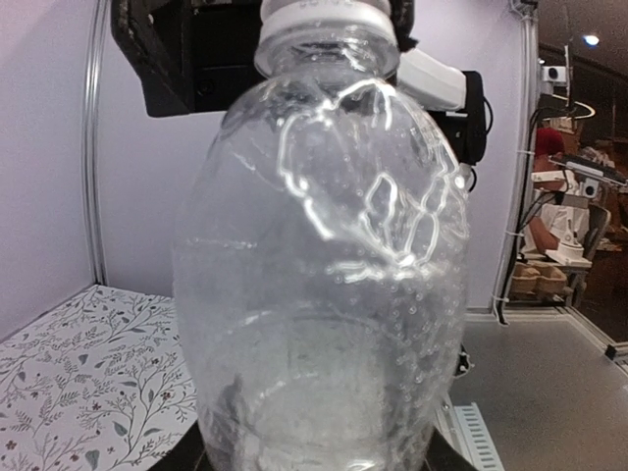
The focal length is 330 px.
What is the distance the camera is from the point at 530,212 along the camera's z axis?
2.073 feet

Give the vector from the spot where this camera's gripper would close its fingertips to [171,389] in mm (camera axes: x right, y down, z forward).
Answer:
(-207, 181, 335)

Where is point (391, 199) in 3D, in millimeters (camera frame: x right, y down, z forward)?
(15, -6, 60)

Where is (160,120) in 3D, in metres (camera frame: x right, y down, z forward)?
(-0.346, -0.255, 0.688)

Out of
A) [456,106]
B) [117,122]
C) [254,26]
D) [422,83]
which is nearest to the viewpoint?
[254,26]

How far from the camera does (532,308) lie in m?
0.73

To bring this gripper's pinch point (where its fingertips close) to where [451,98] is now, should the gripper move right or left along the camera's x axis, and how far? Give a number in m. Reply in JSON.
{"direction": "right", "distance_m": 0.172}

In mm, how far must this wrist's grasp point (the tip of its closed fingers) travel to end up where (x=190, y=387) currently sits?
428

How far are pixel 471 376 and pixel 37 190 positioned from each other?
3.055 feet

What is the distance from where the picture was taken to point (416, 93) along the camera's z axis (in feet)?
1.08

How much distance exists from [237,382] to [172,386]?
1.555 ft

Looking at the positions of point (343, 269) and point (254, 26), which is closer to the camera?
point (343, 269)

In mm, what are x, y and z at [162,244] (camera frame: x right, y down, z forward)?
(-361, 33, 759)

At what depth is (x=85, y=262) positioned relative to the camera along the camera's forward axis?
74.3 cm

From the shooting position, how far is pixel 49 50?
50.5cm

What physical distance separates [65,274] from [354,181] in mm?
861

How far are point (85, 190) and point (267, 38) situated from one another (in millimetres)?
870

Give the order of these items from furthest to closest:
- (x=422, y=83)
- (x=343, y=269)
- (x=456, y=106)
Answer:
(x=456, y=106) > (x=422, y=83) > (x=343, y=269)

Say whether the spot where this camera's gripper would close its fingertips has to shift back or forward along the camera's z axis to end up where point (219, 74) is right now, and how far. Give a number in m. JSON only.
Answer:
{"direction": "forward", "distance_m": 0.043}

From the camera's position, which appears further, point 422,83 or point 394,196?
point 422,83

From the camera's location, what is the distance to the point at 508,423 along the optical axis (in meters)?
0.37

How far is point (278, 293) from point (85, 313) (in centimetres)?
74.0

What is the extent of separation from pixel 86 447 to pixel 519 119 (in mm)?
949

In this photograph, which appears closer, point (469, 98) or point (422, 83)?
point (422, 83)

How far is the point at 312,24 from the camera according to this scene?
0.209ft

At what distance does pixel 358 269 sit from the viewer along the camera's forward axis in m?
0.06

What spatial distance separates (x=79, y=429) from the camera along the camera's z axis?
30.9cm
